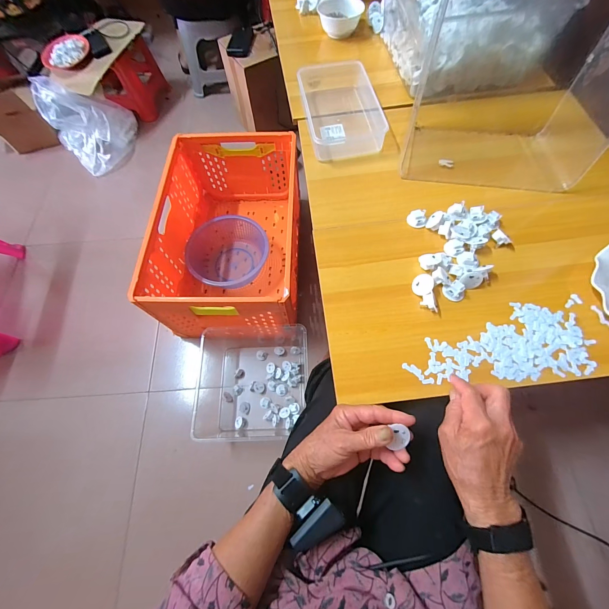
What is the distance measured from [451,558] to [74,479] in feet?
4.781

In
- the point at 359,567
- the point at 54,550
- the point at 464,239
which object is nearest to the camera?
the point at 359,567

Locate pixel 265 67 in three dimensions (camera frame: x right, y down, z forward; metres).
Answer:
(-0.151, -0.910, 1.102)

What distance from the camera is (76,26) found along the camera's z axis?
1.277m

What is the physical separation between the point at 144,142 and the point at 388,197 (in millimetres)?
1397

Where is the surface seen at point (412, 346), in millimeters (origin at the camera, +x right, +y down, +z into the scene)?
(158, 61, 421)

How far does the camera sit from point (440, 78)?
60.2cm

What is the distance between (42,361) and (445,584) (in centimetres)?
126.5

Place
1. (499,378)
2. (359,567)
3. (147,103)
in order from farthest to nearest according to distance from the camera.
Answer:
(147,103), (499,378), (359,567)

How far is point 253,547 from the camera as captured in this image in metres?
0.326

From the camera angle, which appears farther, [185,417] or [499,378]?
[185,417]

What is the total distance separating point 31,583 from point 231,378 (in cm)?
105.0

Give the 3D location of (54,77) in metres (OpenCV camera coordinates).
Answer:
(-0.967, -0.878, 1.110)

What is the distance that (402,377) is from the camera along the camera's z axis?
405 mm

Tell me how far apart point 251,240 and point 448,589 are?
1021 mm

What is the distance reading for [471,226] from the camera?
0.478 m

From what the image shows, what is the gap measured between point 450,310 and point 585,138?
1.418ft

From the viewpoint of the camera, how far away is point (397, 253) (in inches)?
19.32

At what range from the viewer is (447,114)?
23.57 inches

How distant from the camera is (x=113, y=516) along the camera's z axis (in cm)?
120.0

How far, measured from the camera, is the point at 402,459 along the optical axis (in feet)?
1.115

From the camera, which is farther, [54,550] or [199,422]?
[54,550]

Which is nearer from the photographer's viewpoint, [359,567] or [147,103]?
[359,567]
